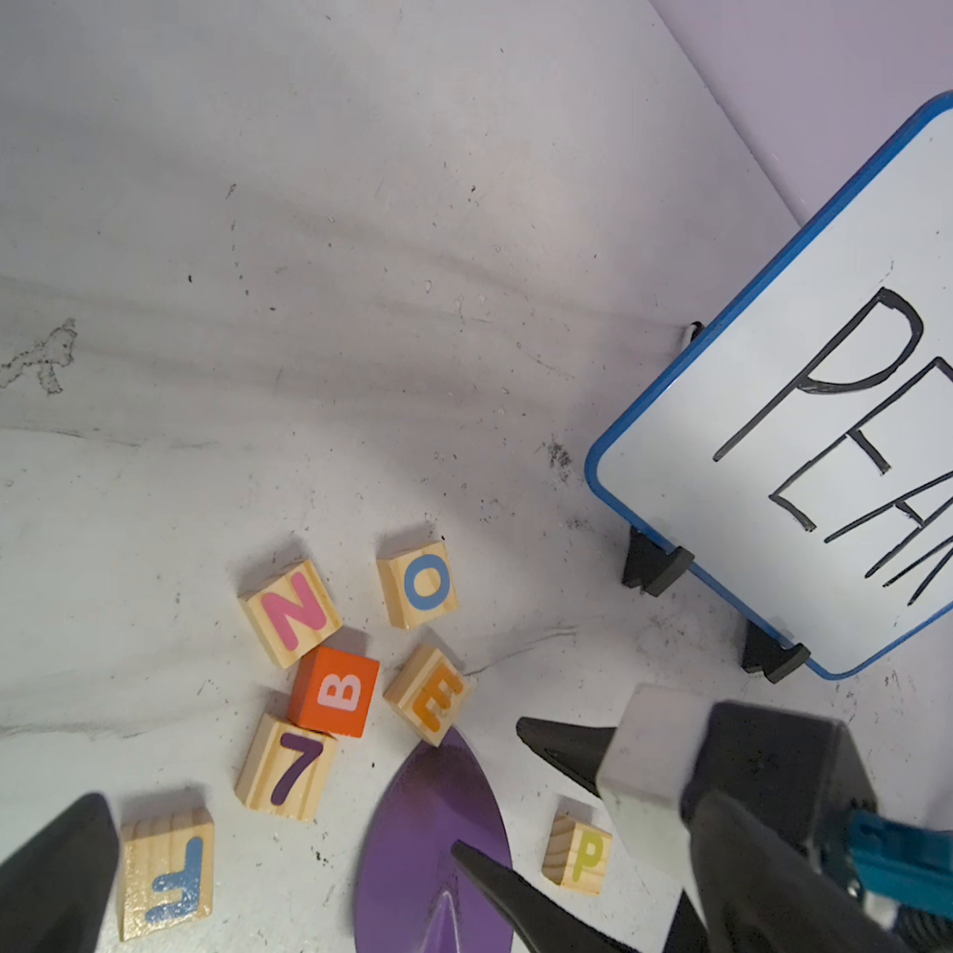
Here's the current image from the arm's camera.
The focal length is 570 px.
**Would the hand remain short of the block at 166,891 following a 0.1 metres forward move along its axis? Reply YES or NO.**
NO

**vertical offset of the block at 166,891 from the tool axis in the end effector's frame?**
down by 0.109 metres

